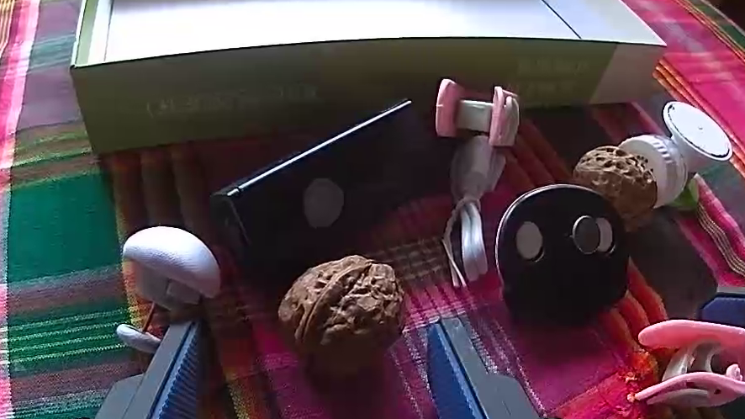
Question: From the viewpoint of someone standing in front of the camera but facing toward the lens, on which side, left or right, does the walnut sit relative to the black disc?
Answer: right

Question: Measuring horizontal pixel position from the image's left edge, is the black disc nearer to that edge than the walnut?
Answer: no

